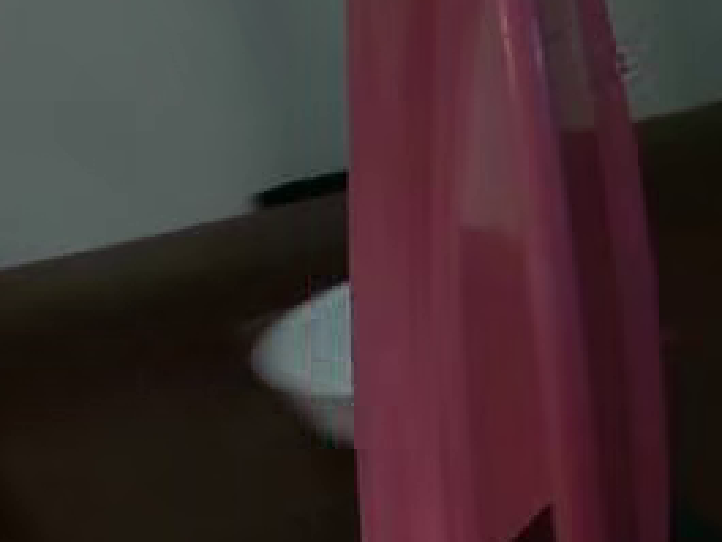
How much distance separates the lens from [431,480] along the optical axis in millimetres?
175

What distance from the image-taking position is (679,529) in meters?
0.084

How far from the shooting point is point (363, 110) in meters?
0.212

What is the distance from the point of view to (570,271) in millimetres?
67

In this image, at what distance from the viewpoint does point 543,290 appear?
0.067 metres
